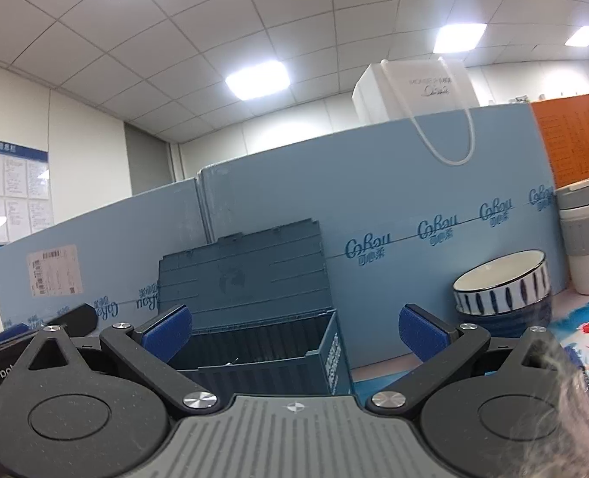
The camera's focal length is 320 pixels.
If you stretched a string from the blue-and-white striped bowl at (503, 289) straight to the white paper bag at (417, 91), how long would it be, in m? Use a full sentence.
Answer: A string stretched from the blue-and-white striped bowl at (503, 289) to the white paper bag at (417, 91) would measure 0.267 metres.
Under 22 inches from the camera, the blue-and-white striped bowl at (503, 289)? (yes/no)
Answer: Yes
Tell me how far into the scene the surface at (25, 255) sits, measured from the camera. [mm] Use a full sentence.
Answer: Seen from the camera, the surface at (25, 255) lies at a depth of 394 millimetres.
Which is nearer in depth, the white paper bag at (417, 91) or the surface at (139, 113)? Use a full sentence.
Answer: From the camera's viewpoint, the closer of the white paper bag at (417, 91) and the surface at (139, 113) is the white paper bag at (417, 91).
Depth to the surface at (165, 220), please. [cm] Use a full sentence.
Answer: The z-distance from the camera to the surface at (165, 220) is 38.7 centimetres.
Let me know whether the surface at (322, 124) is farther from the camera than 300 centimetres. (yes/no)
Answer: Yes
